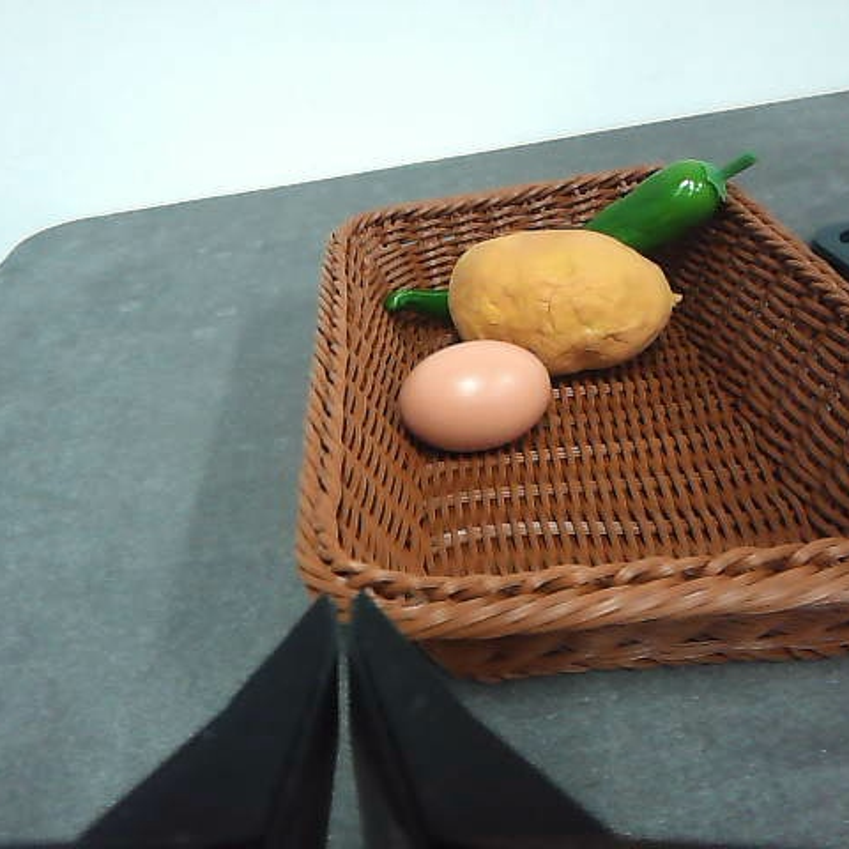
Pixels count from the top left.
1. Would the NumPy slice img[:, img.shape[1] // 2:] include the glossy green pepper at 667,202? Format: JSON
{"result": "yes"}
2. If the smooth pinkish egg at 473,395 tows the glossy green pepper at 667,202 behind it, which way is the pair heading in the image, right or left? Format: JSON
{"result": "left"}
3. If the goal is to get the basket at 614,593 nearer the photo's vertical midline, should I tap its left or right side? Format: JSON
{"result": "right"}
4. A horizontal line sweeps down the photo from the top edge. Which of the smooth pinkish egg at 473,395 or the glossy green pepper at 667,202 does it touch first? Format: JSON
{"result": "the glossy green pepper"}
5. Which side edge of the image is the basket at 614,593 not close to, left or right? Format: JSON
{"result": "left"}
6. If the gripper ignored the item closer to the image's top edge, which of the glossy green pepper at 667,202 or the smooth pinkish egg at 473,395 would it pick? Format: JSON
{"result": "the smooth pinkish egg"}
